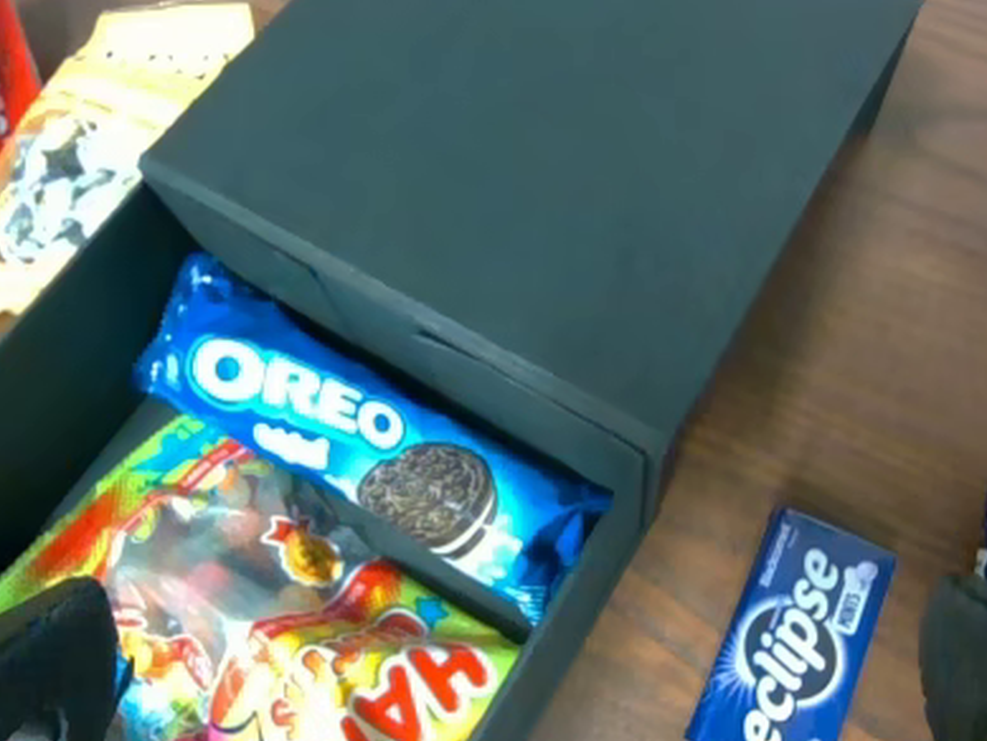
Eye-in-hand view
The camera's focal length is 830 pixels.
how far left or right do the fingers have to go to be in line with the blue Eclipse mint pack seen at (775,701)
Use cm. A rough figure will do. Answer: Right by 8 cm
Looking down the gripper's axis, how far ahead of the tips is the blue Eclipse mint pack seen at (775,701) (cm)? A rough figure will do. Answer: 10 cm
